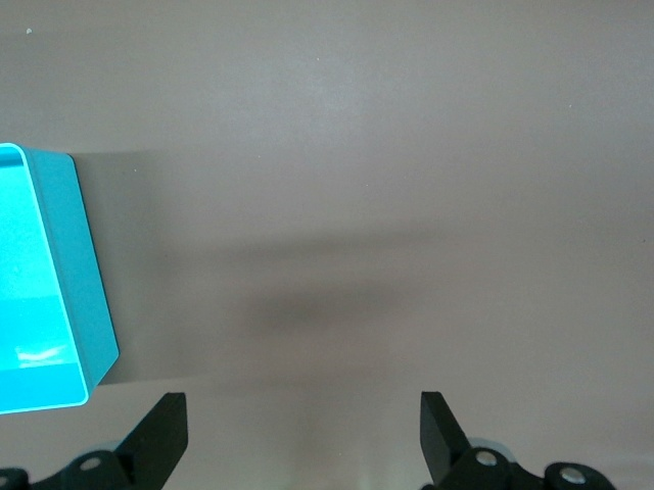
[request] Which object lies further away from the lens, point (155, 286) or point (142, 435)?
a. point (155, 286)
b. point (142, 435)
[reply] a
[request] Depth to point (29, 142), please.
a. 0.368 m
b. 0.516 m
[reply] b
[request] Could you estimate how far point (196, 36) is from the camera?
a. 0.848 m
b. 1.459 m
c. 0.493 m
[reply] c
[request] Judge whether point (96, 223) lies more than 1 m away from the camera.
a. No
b. Yes
[reply] a
